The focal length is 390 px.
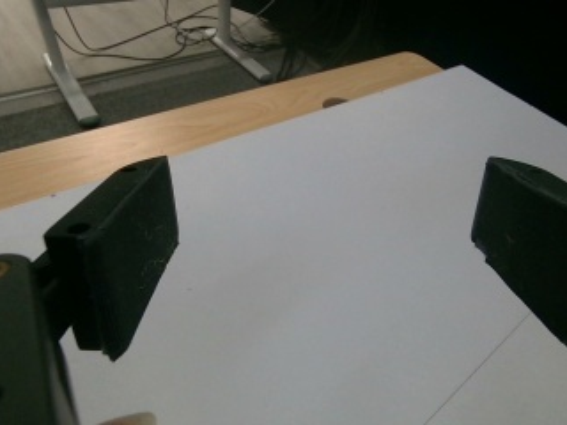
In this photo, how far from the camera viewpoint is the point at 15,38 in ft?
6.04

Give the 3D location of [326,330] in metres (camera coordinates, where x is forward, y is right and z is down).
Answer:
(0.269, 0.031, 0.083)

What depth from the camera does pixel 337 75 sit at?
1.908 feet

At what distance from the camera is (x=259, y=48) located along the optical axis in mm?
2108

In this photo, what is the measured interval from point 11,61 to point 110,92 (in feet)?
1.57

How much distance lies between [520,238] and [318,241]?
0.796 feet

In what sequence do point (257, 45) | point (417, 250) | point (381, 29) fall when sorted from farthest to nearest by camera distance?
point (257, 45) → point (381, 29) → point (417, 250)

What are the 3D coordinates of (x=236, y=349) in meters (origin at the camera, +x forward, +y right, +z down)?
(0.254, -0.031, 0.090)

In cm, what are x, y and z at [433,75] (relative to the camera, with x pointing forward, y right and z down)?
(57.6, 22.9, -21.0)

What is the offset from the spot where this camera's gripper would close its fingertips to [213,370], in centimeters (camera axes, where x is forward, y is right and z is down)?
(13.5, -5.3, 10.4)

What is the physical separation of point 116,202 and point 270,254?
0.24 m

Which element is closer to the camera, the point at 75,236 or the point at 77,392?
the point at 75,236

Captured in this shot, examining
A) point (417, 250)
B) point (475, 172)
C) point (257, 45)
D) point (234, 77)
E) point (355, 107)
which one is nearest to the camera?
point (417, 250)

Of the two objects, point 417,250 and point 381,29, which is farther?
point 381,29

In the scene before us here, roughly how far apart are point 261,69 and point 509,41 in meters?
1.11

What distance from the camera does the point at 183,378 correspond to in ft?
0.78

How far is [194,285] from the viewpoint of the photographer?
0.28 m

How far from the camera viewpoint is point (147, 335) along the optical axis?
0.832 ft

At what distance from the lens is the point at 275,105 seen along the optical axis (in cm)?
50.0

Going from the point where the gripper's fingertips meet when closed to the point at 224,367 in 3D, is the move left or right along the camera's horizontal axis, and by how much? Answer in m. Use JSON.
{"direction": "left", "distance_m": 0.047}

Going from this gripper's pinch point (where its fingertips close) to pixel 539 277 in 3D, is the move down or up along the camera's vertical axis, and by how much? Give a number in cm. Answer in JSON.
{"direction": "down", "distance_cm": 1.8}

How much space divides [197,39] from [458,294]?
214.5cm

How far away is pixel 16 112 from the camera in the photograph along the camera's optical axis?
1472 mm

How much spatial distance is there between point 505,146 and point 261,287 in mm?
369

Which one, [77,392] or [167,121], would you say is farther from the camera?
[167,121]

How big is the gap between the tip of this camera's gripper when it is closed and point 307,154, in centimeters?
30.0

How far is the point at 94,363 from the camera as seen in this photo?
0.785 ft
